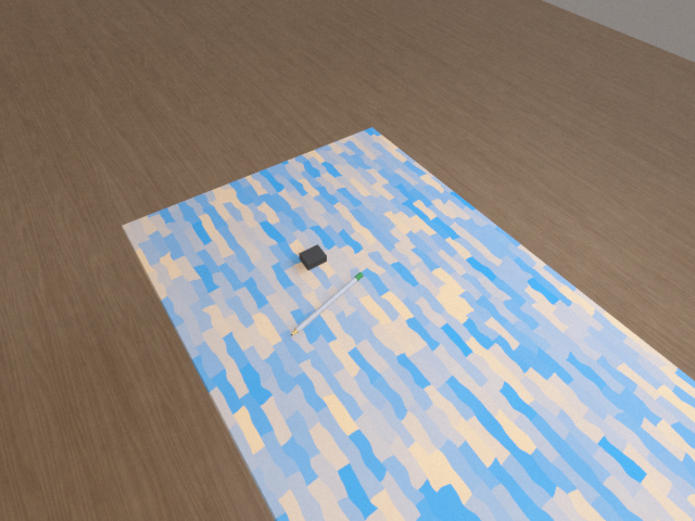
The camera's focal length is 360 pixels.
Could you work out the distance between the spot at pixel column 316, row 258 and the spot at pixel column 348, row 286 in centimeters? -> about 6.5 cm
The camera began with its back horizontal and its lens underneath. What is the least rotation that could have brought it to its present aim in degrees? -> about 37 deg
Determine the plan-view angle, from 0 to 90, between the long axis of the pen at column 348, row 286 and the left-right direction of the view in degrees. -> about 47 deg
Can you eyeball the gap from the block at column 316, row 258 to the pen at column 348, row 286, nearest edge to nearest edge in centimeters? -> about 5.2 cm
